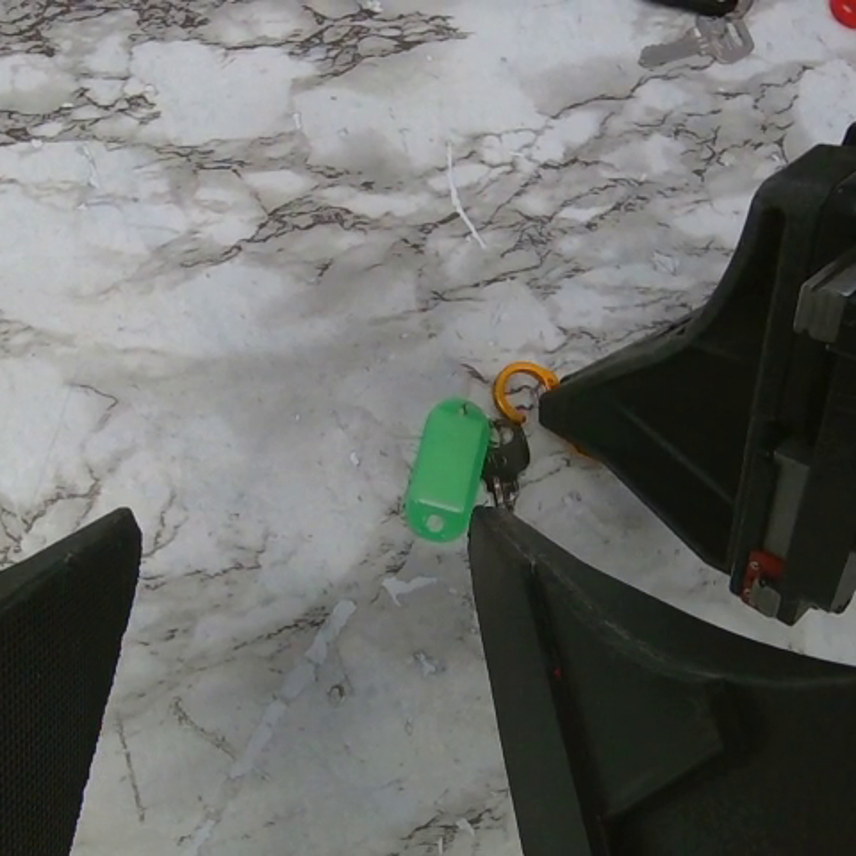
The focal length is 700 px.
<question>If the gripper moved a little to the right in this view, would it get closer to the orange carabiner at <539, 373>?</question>
<answer>yes</answer>
<question>From the wrist camera's view, on which side of the gripper, right or left, could another object sit while sharing the orange carabiner at <539, 373>'s side?</question>
<answer>right</answer>
